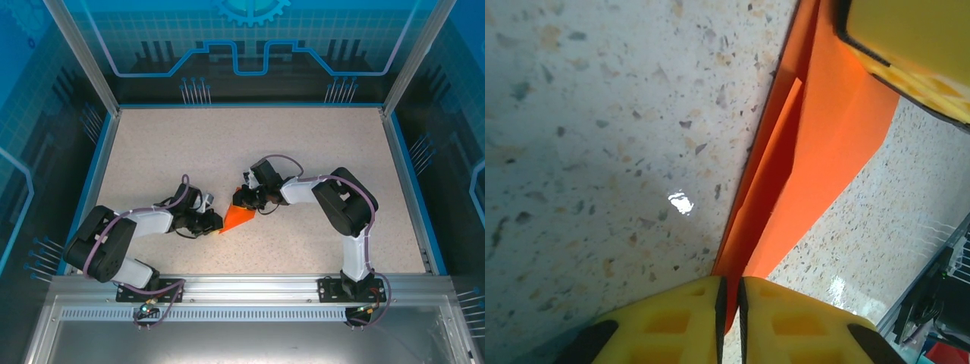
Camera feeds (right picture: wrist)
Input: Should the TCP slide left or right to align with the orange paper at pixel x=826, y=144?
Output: right
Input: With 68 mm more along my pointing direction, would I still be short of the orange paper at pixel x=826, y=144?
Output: nope
